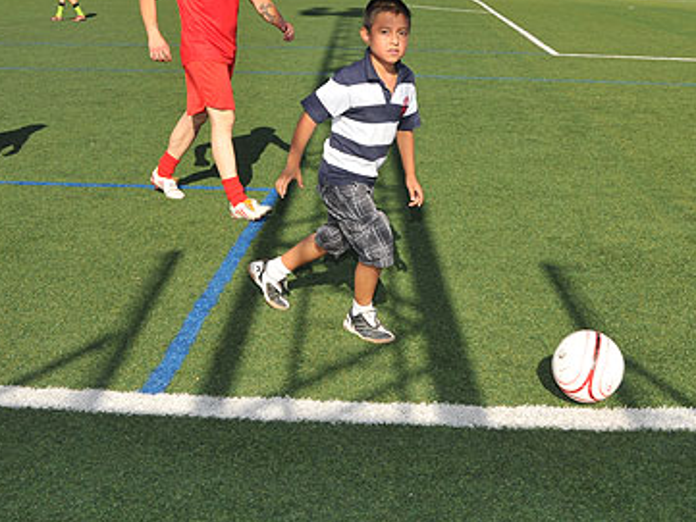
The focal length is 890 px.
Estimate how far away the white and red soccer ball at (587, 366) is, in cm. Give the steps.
Endpoints: (550, 366), (625, 366)
Actual span ≈ 28.1 cm
Span in pixels = 625 − 550 = 75 px
Depth = focal length × actual span ÷ span in pixels = 890 × 28.1 ÷ 75 = 333.5 cm
